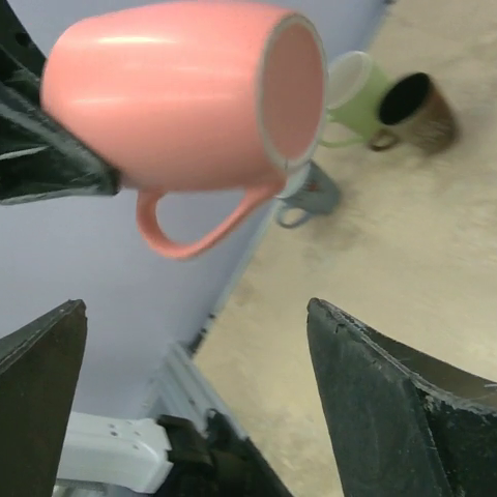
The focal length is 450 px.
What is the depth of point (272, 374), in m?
0.616
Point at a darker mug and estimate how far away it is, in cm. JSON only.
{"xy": [416, 114], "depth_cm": 47.1}
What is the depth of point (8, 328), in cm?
69.5
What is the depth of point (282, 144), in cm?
15.9
